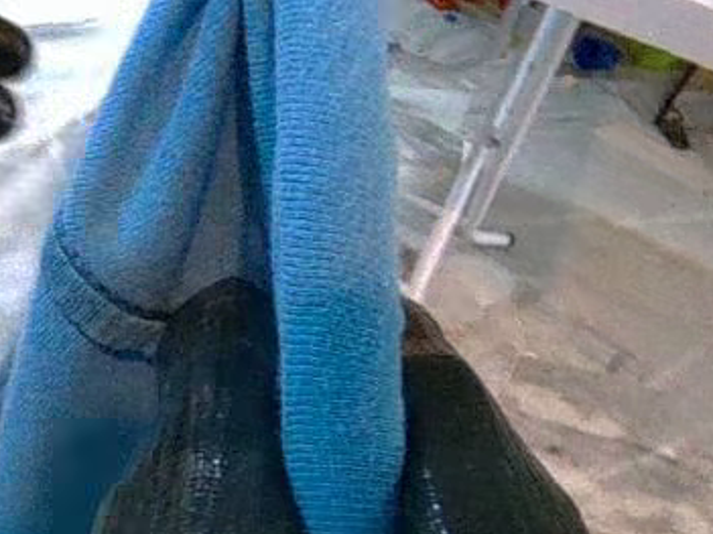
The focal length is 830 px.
range pixel <161, 285> to pixel <66, 401> (cm) ... 2
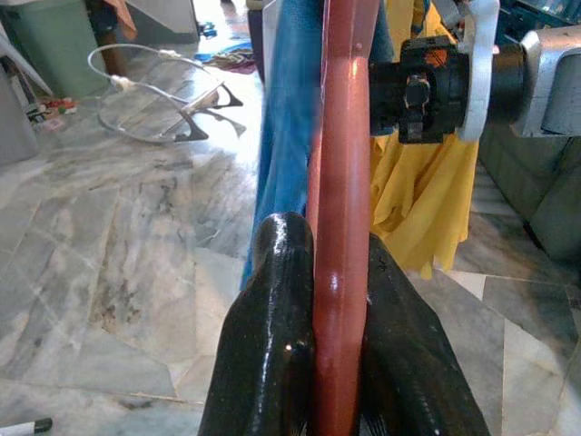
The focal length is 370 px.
range pixel <492, 389> to pixel <308, 280> (cm) ... 99
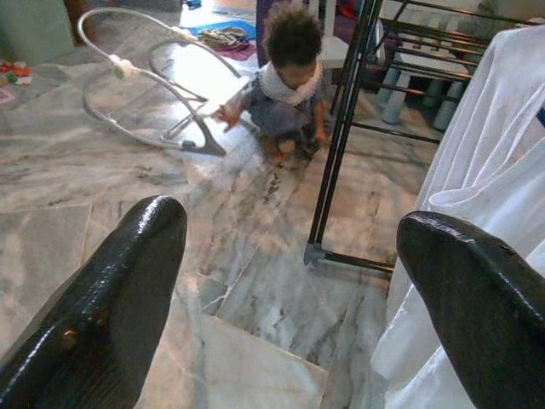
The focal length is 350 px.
range pixel <493, 313> to pixel <142, 152> (cm) ... 133
